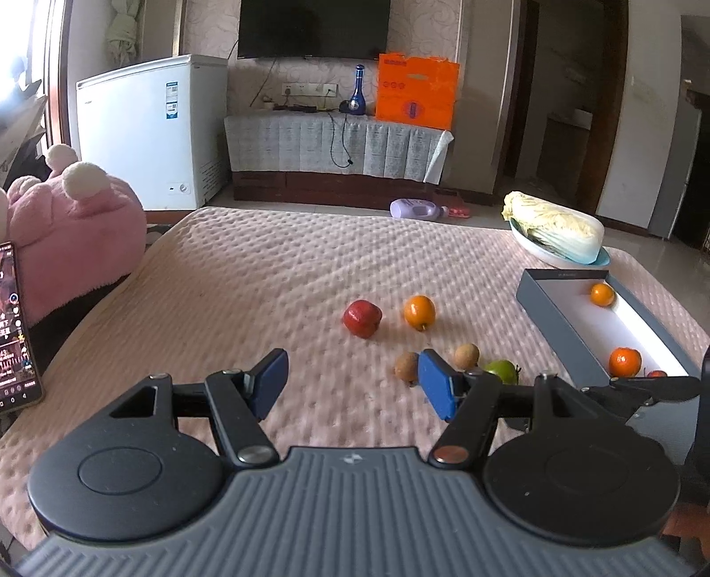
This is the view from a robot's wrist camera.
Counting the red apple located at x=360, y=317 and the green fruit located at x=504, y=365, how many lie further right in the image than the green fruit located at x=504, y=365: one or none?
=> none
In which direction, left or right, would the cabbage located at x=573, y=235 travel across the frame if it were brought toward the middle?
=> left
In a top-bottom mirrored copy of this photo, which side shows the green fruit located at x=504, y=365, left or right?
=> right
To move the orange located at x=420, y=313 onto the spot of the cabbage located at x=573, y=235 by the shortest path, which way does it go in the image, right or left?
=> right
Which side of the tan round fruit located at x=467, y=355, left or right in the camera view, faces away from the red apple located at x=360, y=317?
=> right
